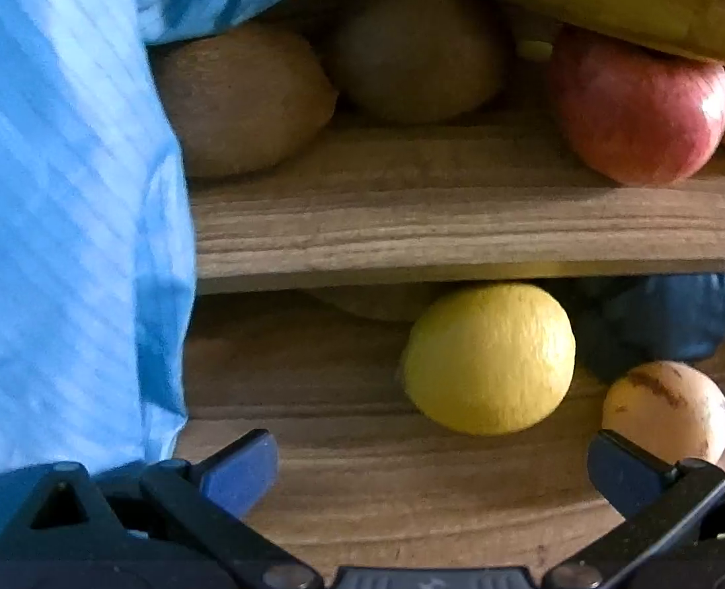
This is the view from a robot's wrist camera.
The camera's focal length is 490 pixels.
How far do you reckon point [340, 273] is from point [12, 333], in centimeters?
9.8
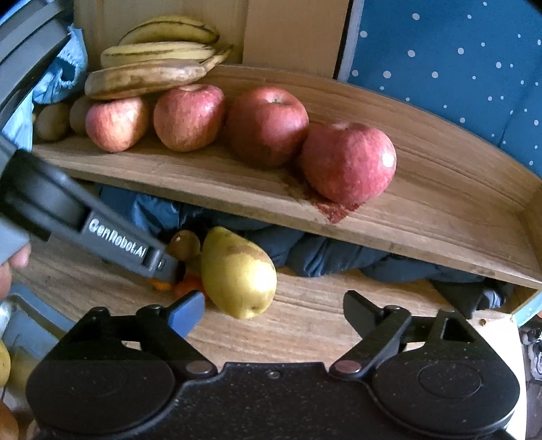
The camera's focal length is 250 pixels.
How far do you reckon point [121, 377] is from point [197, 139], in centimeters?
18.7
